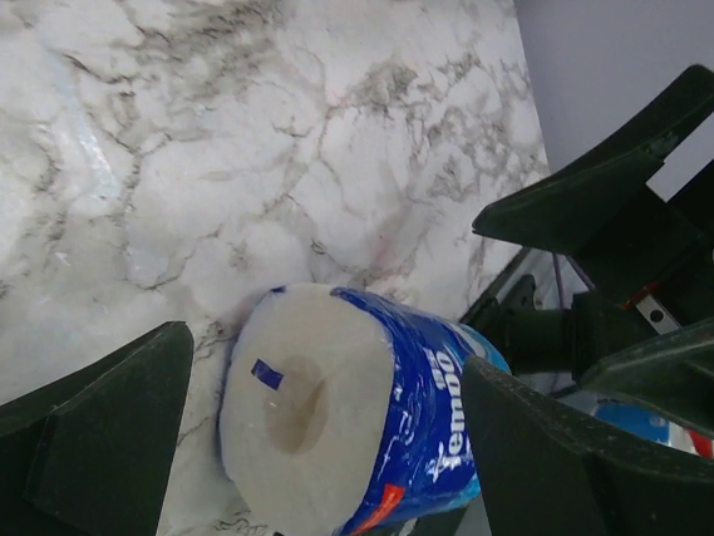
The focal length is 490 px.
Q: An instruction says 'move ___ from the roll seen at (343, 432) to reach the marble seen at (153, 162)' in the camera's view. Which word would make it wrong, right or left?
A: right
Q: If this photo were printed on thin paper and viewed through the back against a light, would the roll seen at (343, 432) appear to the right or left of the marble seen at (153, 162)?
A: left
Q: Which of the marble seen at (153, 162) or the roll seen at (343, 432) survives longer if the picture is cropped downward from its top?
A: the roll
